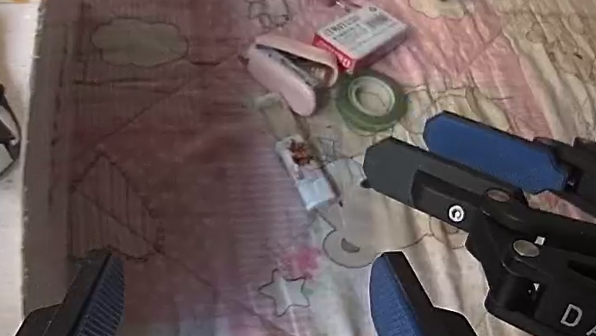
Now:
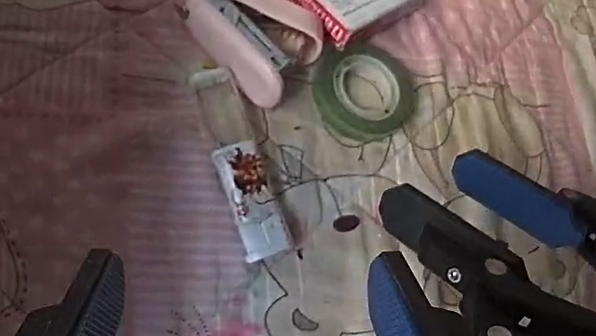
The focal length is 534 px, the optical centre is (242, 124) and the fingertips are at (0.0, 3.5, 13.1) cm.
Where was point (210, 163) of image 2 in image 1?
[275, 151]
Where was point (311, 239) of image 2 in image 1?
[347, 194]
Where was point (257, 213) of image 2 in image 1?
[309, 177]
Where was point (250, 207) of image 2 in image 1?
[304, 174]
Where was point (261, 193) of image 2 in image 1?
[310, 164]
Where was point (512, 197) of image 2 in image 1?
[489, 151]
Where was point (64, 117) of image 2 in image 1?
[176, 132]
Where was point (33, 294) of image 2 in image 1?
[169, 241]
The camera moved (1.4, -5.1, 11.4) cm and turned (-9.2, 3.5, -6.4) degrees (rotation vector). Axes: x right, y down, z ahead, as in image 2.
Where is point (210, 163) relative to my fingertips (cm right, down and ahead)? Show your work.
Match in image 1: (275, 151)
Lens distortion: small
Without the rotation = (275, 151) rotated by (9.2, -3.5, 6.4) degrees = (244, 67)
Disparity in y = 67 - 163 = -96 px
Pixels from centre = 67 - 124 = -57 px
Depth = (focal length * move down - pixels from centre * move ahead) / disparity = (534 * (-5.1) - (-57) * 11.4) / (-96) = (-2723.4 - (-649.8)) / (-96) = -2073.6 / (-96) = 21.6 cm
Right of the camera = (x - centre x) * depth / focal length = (210 - 242) * 21.6 / 534 = -1.3 cm
Down from the camera = (y - centre y) * depth / focal length = (163 - 124) * 21.6 / 534 = 1.6 cm
From the fingertips = (right, down, depth) - fingertips = (-1.3, 1.6, 21.6) - (0.0, 3.5, 13.1) = (-1.3, -1.9, 8.5) cm
Would the fingertips close on that exact spot? no
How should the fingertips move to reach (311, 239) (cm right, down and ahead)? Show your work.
Match in image 1: (347, 194)
Lens distortion: small
Without the rotation = (347, 194) rotated by (9.2, -3.5, 6.4) degrees = (309, 117)
Disparity in y = 117 - 239 = -122 px
Pixels from centre = 117 - 124 = -7 px
Depth = (focal length * move down - pixels from centre * move ahead) / disparity = (534 * (-5.1) - (-7) * 11.4) / (-122) = (-2723.4 - (-79.8)) / (-122) = -2643.6 / (-122) = 21.7 cm
Right of the camera ≈ 2.9 cm
Down from the camera ≈ 4.8 cm
From the fingertips = (right, down, depth) - fingertips = (2.9, 4.8, 21.7) - (0.0, 3.5, 13.1) = (2.9, 1.3, 8.6) cm
Would the fingertips close on that exact spot? no
